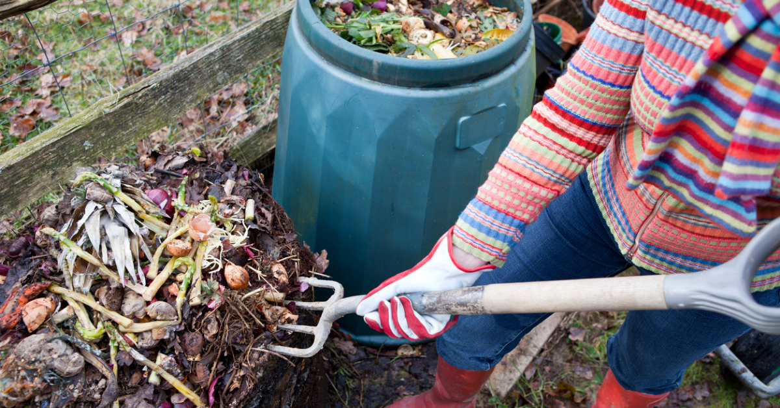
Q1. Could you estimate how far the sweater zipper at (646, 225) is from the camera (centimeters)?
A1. 92.7 cm

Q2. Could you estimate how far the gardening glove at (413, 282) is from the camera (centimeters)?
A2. 98.2 cm

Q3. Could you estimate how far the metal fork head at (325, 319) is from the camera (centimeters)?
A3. 110.6 cm

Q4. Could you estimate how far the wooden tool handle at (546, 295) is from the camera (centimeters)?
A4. 86.9 cm

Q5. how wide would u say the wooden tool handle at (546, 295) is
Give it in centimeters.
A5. 3.8 cm

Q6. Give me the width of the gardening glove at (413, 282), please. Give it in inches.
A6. 4.0 in

